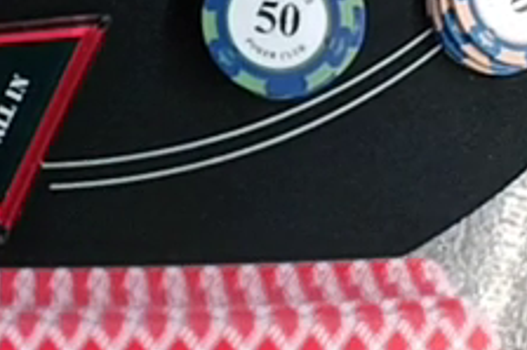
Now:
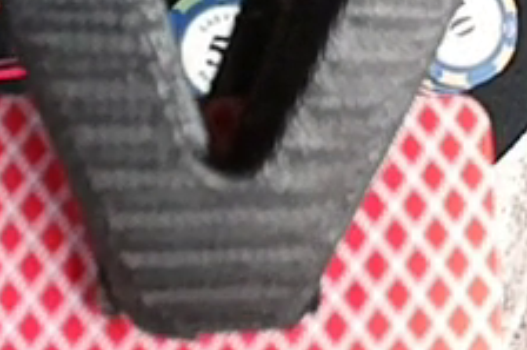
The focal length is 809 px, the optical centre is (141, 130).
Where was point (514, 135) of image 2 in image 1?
out of view
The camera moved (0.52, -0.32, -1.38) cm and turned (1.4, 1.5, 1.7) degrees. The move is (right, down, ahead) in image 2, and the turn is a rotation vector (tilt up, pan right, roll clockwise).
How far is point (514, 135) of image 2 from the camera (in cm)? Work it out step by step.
Same point in image 1: out of view, so can't triangulate
Depth by eye ≈ 23.5 cm
